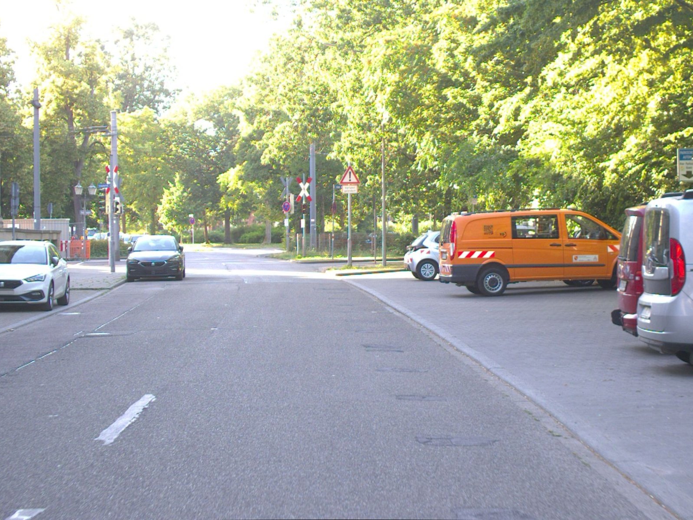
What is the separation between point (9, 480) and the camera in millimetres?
9202

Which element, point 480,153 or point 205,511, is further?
point 480,153

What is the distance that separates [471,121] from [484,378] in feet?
102

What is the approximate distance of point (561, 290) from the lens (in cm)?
3393

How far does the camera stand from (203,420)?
39.3 feet

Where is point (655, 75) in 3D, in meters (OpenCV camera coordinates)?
(6.17, -3.66, 29.62)

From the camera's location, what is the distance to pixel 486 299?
104 feet

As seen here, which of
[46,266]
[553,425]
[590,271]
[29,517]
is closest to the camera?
[29,517]

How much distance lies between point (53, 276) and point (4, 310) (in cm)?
148

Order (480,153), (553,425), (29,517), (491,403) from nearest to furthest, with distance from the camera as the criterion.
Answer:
(29,517), (553,425), (491,403), (480,153)

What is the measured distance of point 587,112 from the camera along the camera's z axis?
35.7m

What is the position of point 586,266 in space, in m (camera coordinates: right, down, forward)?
(5.55, 0.15, 34.28)

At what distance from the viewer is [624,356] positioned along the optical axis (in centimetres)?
1762

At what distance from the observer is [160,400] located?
13.4m

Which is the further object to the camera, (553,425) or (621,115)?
(621,115)

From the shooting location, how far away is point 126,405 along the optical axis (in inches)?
515

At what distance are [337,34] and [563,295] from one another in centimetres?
3134

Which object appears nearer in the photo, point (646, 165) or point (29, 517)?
point (29, 517)

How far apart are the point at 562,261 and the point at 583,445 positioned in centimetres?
2350

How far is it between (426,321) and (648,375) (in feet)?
36.1

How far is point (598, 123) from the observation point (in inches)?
1508

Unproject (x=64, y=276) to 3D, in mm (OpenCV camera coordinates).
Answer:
(-5799, 329, 30520)

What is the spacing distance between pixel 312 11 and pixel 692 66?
3641cm
